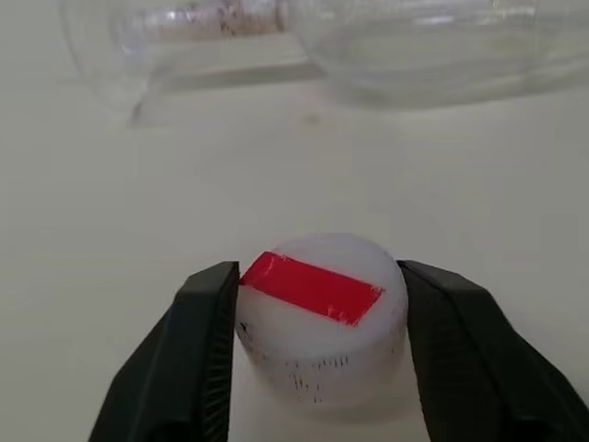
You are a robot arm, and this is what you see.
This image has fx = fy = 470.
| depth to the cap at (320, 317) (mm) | 87 |
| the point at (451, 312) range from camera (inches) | 2.9 |
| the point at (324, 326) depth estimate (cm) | 8.6 |
